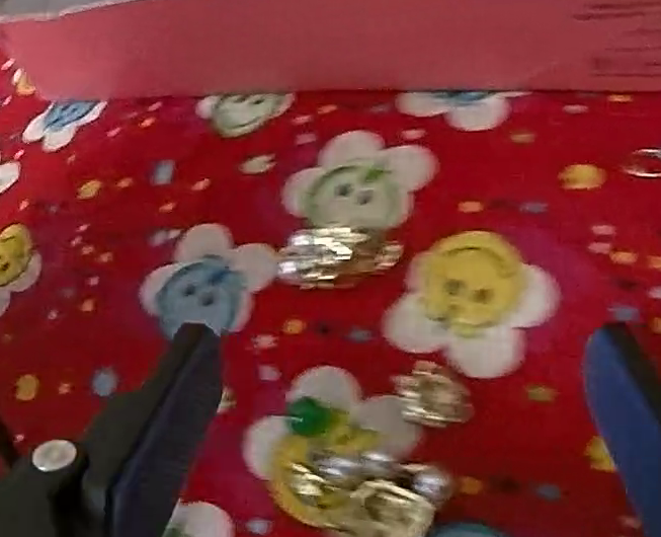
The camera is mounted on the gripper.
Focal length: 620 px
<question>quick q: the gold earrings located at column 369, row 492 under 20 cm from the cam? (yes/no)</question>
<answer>Yes.</answer>
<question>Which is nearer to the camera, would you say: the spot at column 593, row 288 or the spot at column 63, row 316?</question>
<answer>The spot at column 593, row 288.</answer>
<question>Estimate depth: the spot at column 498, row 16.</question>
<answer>14.7 cm.</answer>
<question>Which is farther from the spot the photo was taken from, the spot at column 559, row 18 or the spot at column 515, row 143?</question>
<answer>The spot at column 515, row 143.</answer>
